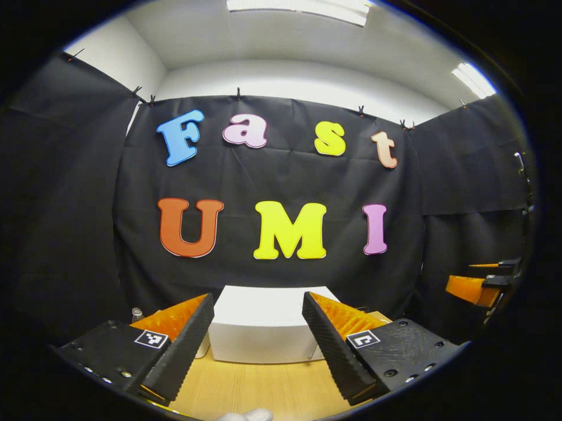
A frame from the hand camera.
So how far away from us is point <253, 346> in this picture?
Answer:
36.2 cm
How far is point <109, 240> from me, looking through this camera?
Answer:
53.9 cm
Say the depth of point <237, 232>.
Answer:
77.4 cm
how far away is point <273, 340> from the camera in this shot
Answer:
36.6 cm
